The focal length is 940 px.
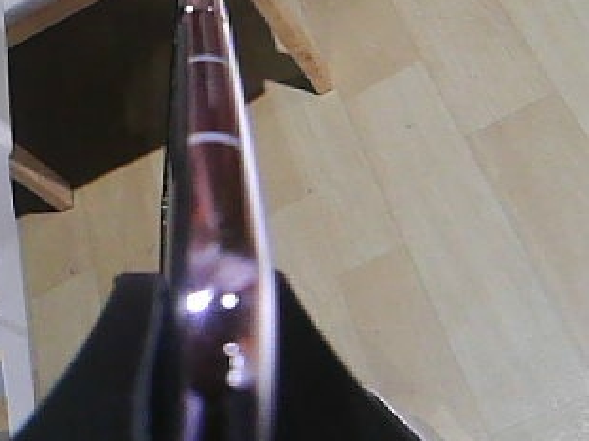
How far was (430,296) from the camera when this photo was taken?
47.12 inches

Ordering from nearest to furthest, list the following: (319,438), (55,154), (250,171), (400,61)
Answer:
(319,438) → (250,171) → (400,61) → (55,154)

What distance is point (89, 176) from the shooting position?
151.4 cm

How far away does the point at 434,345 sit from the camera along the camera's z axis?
117.1cm

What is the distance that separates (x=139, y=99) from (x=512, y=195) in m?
0.652

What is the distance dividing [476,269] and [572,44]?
326 millimetres

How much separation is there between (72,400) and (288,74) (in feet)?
4.464

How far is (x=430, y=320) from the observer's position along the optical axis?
3.886ft

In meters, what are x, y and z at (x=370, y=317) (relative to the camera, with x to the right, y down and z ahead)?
(0.094, 0.120, 1.220)

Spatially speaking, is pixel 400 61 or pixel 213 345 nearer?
pixel 213 345

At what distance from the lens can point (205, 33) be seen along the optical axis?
14.5 cm

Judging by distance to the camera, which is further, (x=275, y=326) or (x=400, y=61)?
(x=400, y=61)

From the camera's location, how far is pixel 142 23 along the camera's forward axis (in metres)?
1.625

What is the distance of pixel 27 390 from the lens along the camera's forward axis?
0.535m

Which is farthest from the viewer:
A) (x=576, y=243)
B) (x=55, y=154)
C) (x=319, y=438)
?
(x=55, y=154)

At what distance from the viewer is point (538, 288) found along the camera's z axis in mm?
1144

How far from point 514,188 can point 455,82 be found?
181 mm

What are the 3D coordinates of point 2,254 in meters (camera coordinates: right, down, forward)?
(-0.167, 0.020, 0.531)

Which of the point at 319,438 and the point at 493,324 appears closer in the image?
the point at 319,438

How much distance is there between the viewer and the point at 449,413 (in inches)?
44.71

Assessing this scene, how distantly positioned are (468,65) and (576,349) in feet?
1.336

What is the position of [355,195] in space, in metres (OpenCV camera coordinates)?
(0.082, -0.034, 1.292)

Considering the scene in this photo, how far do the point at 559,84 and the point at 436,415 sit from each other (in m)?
0.444
